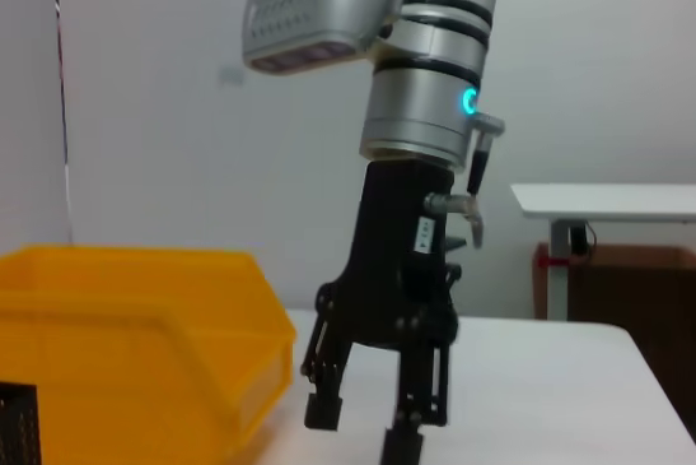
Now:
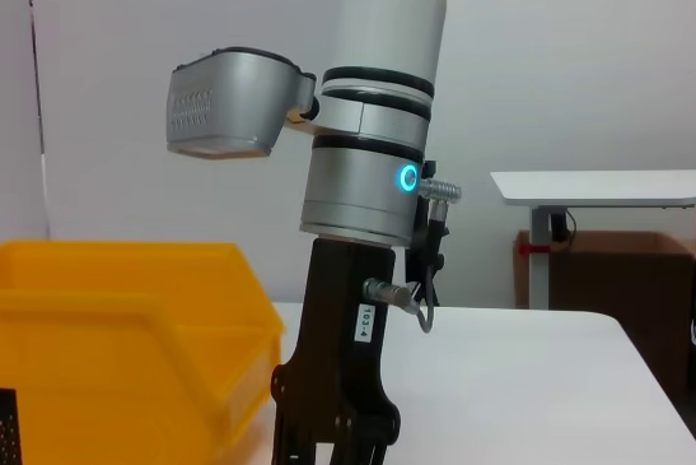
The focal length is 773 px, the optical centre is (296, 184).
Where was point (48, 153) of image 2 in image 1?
[72, 161]
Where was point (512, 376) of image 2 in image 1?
[520, 386]
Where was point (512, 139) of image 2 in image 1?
[532, 151]
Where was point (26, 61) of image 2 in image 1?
[51, 71]
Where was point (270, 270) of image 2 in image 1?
[285, 278]
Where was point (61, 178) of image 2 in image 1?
[83, 185]
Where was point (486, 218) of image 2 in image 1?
[506, 230]
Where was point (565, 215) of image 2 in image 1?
[585, 229]
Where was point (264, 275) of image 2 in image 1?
[279, 283]
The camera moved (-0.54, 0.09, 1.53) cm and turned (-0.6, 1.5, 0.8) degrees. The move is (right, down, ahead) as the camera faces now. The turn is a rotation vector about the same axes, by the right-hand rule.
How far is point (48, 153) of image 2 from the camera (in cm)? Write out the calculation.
Match in image 1: (72, 161)
Lens distortion: small
Without the rotation = (72, 161) rotated by (0.6, -1.5, -0.8) degrees = (49, 156)
Parallax in y = 156 − 153 = 3 px, too small to triangulate
Estimated depth ≈ 85.0 cm
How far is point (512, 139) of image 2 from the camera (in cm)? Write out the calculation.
Match in image 1: (532, 151)
Lens distortion: small
Without the rotation = (532, 151) rotated by (0.6, -1.5, -0.8) degrees = (510, 140)
Parallax in x = 510 − 512 = -2 px, too small to triangulate
Estimated depth ≈ 262.1 cm
